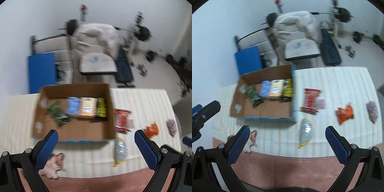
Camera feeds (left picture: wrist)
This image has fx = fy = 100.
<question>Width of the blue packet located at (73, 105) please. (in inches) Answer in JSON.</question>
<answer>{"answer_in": 2.5}</answer>
